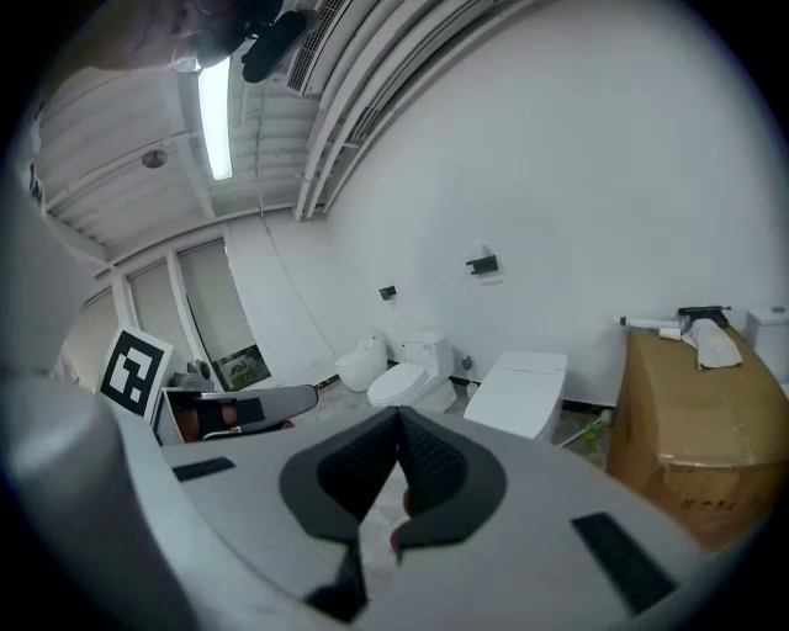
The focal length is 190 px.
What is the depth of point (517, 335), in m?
1.12
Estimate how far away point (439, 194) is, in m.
1.18
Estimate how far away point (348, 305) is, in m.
2.93
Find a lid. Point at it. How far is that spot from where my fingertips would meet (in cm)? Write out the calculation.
Where the fingertips would meet: at (387, 405), depth ≈ 10.7 cm
Lid: at (401, 380), depth ≈ 132.0 cm
Forward = object depth - fingertip depth = 132.0 - 10.7 = 121.3 cm
Right of the fingertips ≈ 2.3 cm
Down from the fingertips ≈ 40.1 cm
Distance = √(forward² + right² + down²) = √(121.3² + 2.3² + 40.1²) = 127.8 cm
